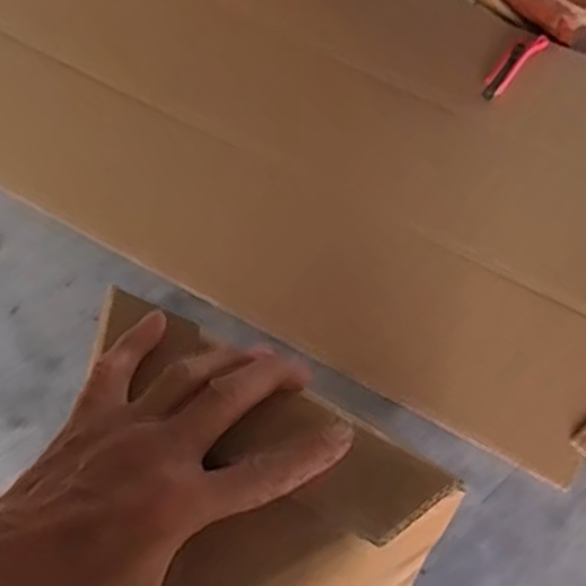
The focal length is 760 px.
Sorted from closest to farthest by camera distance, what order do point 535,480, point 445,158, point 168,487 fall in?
point 168,487, point 535,480, point 445,158

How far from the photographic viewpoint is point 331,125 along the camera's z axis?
1050mm

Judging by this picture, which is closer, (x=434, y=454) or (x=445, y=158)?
(x=434, y=454)

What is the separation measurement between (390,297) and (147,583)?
2.283 feet

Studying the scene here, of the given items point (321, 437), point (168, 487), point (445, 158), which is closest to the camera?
point (168, 487)

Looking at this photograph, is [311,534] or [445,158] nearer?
[311,534]

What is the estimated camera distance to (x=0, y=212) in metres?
0.94

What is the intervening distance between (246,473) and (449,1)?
40.96 inches

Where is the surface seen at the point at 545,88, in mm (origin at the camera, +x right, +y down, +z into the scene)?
(353, -285, 1055)

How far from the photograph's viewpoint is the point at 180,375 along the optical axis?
0.36 meters

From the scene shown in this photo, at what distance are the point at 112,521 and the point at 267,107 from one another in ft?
2.73

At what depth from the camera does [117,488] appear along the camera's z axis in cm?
31.7

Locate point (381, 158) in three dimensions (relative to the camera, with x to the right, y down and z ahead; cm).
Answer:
(11.9, -18.0, 102.8)

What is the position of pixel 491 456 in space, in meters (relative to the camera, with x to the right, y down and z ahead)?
(0.206, 0.170, 0.768)

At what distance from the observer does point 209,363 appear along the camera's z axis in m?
0.37

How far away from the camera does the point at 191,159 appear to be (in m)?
1.08

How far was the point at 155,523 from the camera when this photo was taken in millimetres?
313

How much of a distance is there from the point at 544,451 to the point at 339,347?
28.7 centimetres

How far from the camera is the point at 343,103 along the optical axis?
1054 mm

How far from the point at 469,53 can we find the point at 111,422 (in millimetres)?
920

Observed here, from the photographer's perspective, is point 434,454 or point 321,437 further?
point 434,454

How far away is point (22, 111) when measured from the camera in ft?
3.54

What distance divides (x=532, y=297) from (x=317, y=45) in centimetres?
47.3
